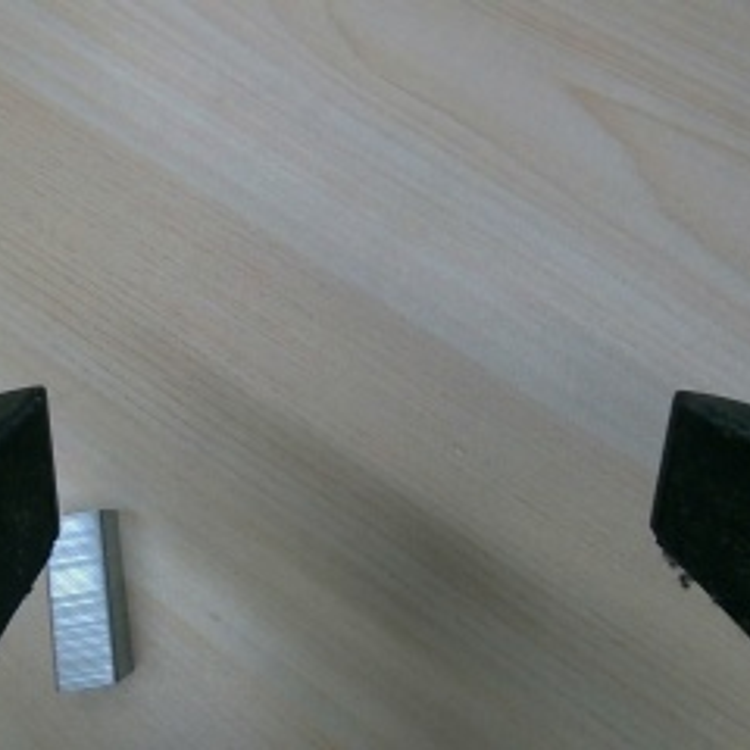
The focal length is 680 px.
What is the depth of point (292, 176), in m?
0.162
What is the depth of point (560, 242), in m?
0.153
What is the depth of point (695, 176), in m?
0.153
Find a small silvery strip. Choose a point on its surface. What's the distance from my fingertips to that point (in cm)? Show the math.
Where the fingertips would meet: pixel (349, 414), depth: about 11.2 cm
Small silvery strip: pixel (89, 589), depth: about 13.5 cm
Ahead = object depth - fingertip depth = 13.5 - 11.2 = 2.3 cm
Right of the fingertips: about -5.0 cm
Down from the fingertips: about 3.6 cm
Total distance = sqrt(ahead^2 + right^2 + down^2) = sqrt(2.3^2 + (-5.0)^2 + 3.6^2) = 6.6 cm
